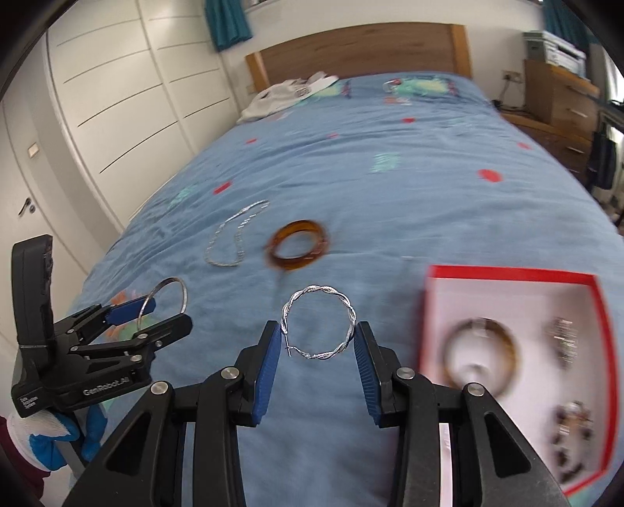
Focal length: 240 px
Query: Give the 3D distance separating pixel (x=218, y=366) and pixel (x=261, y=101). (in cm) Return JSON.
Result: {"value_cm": 151.0}
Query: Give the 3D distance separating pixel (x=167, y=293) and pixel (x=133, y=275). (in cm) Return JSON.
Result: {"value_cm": 15.0}
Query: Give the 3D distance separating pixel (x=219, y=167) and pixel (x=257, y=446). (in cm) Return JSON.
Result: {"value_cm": 70.7}
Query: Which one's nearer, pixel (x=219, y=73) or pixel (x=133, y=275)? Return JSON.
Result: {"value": "pixel (x=133, y=275)"}
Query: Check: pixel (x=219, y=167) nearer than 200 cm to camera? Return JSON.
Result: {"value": true}
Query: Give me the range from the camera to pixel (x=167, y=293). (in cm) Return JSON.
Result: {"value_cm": 31.5}
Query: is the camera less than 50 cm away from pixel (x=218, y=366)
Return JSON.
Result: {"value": true}
